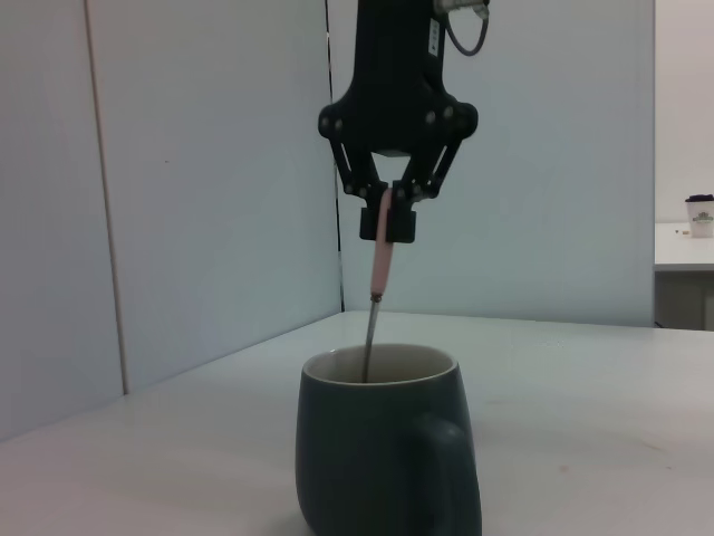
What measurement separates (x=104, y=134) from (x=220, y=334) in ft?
0.800

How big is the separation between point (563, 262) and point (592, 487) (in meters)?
0.446

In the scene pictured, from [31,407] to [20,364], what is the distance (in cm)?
3.6

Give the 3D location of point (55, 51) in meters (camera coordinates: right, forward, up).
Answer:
(-0.237, 0.554, 0.177)

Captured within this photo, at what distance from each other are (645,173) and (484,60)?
22.5 cm

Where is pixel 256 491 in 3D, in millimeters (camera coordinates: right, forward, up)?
(-56, 407, -132)

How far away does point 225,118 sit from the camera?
73.7 centimetres

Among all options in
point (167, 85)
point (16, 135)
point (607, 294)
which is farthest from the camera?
point (607, 294)

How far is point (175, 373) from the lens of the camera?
677 mm

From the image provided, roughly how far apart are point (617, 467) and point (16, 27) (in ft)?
1.729

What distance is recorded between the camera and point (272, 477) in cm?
42.7

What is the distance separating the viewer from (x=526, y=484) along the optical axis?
39.6 cm

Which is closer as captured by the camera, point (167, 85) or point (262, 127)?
point (167, 85)

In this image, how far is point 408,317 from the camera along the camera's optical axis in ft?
2.901

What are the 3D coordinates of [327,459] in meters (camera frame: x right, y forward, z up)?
(-0.010, 0.303, -0.084)

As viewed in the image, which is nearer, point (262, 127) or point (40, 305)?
point (40, 305)

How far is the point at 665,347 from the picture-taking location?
665 mm

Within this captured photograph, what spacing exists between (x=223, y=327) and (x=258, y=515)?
37.7 cm

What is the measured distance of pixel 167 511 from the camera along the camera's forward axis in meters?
0.390

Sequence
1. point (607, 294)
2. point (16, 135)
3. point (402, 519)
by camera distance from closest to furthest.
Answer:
point (402, 519) < point (16, 135) < point (607, 294)

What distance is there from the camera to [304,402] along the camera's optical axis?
12.54 inches

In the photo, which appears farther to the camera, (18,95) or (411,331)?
(411,331)

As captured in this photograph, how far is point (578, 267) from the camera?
0.791 metres
